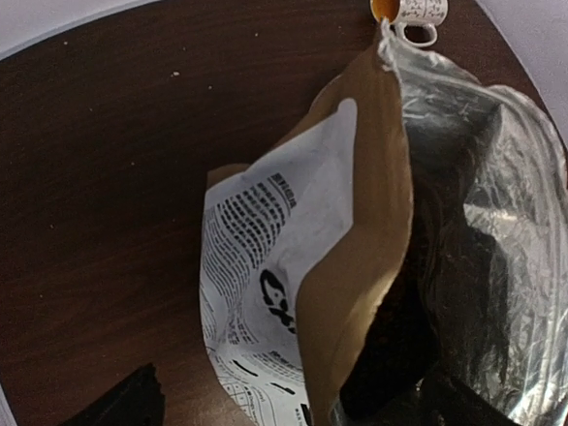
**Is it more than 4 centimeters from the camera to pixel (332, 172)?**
Yep.

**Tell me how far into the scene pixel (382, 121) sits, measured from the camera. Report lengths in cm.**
That's 8.9 centimeters.

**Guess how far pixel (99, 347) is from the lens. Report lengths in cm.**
Around 30.9 centimeters.

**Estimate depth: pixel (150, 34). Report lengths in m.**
Somewhere near 0.420 meters.

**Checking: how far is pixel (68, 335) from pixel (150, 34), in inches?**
About 17.0 inches, straight-line.

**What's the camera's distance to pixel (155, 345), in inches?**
Roughly 12.7 inches.

